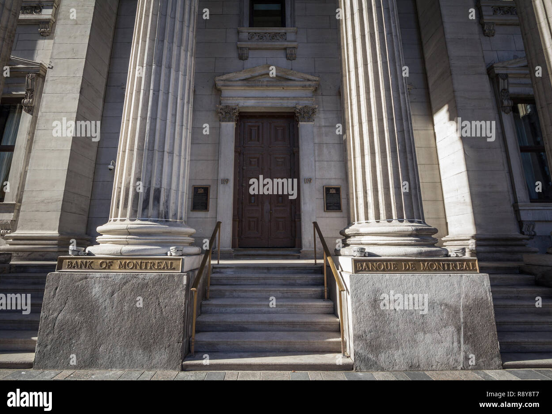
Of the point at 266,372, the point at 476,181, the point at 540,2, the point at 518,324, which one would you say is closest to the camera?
the point at 266,372

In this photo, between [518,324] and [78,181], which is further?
[78,181]

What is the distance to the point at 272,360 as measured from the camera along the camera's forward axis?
4.28 m

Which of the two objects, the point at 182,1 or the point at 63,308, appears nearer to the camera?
the point at 63,308

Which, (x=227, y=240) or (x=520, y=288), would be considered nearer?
(x=520, y=288)

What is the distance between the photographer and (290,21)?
10683 millimetres

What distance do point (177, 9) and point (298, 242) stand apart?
694 cm

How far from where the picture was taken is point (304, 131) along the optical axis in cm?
988

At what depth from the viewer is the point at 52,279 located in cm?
437

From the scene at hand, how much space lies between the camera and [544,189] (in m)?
9.22

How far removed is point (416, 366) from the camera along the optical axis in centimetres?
424

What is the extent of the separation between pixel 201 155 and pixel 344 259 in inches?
260

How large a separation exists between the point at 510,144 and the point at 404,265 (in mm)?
7761

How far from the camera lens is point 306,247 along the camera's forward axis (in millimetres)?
9093

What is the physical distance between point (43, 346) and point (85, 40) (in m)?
9.59

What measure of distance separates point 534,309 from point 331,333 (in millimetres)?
4216

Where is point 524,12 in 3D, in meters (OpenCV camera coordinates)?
(5.92, -4.64, 6.82)

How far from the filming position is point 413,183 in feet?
17.1

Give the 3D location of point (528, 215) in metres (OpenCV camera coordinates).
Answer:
(7.68, 0.26, 8.69)

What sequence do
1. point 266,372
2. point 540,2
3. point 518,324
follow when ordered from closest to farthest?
point 266,372 < point 518,324 < point 540,2

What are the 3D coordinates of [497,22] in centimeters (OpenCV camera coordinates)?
(772, -643, 996)

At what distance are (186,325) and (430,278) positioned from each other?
3.94 m

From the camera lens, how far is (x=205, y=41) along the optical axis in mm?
10453
